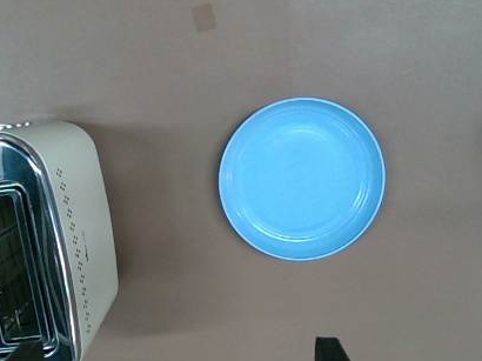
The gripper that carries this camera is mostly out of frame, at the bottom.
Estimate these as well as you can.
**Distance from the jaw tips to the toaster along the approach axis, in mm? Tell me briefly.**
About 228 mm.

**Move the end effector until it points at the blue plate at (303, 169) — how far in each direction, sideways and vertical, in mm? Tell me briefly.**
Just 122 mm right and 34 mm up.

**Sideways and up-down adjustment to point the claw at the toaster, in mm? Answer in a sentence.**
Go 150 mm left and 36 mm up.

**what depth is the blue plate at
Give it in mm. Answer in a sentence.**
The depth is 558 mm.

